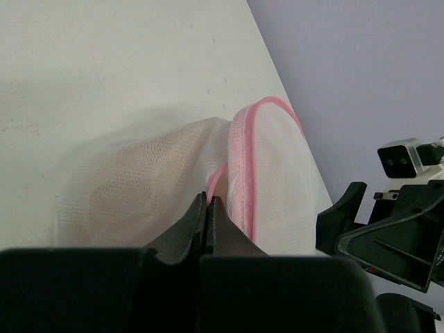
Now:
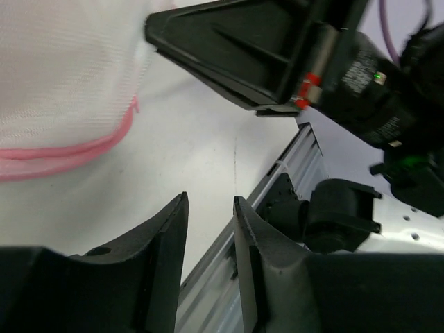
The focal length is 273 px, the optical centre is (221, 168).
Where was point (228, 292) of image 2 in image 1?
out of view
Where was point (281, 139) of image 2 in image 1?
hidden
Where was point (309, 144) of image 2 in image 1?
hidden
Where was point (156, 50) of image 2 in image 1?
moved
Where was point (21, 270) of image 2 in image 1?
on the gripper
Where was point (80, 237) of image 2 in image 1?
out of view
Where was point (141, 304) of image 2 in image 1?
on the gripper
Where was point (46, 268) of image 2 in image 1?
on the gripper
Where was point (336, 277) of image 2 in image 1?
on the gripper
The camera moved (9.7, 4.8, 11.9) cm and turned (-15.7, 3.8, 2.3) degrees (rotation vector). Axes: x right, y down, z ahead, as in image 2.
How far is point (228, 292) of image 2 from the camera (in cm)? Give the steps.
Match in image 1: out of view, so can't triangulate
Depth ≈ 34.4 cm
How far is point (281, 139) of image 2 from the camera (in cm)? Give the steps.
Match in image 1: hidden, so can't triangulate
Depth ≈ 51.2 cm
